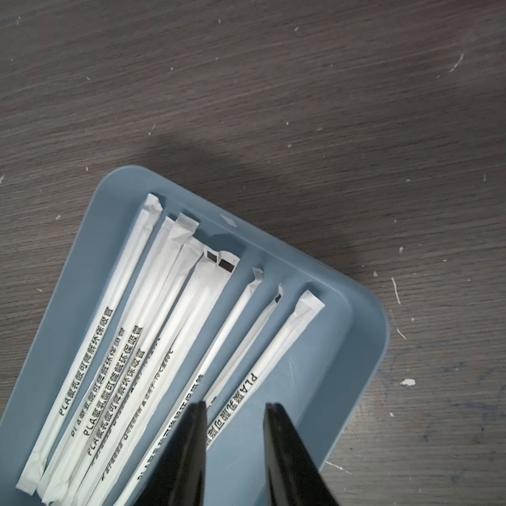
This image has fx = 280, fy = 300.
**Question:** How far ahead of your fingertips is the blue-grey storage box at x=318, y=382, counting only the way the gripper faces? Use inches.
**Answer:** approximately 2.8 inches

**Question:** How far laterally do the gripper fingers have to travel to be aligned with the blue-grey storage box? Use inches.
**Answer:** right by 1.9 inches

